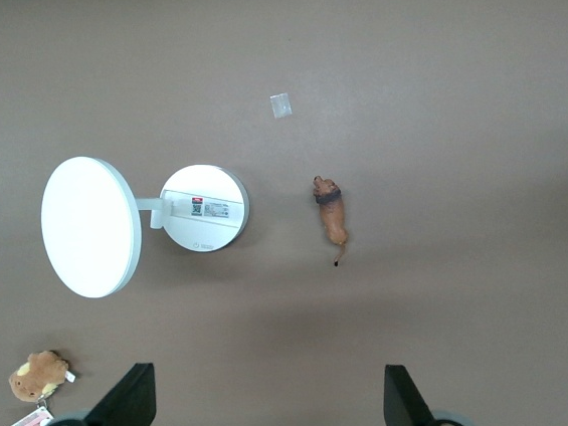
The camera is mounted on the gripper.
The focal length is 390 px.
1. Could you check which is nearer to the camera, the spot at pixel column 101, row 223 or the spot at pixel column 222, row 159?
The spot at pixel column 101, row 223
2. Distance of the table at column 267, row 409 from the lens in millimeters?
Approx. 583 millimetres
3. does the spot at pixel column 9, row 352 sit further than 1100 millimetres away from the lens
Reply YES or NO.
NO
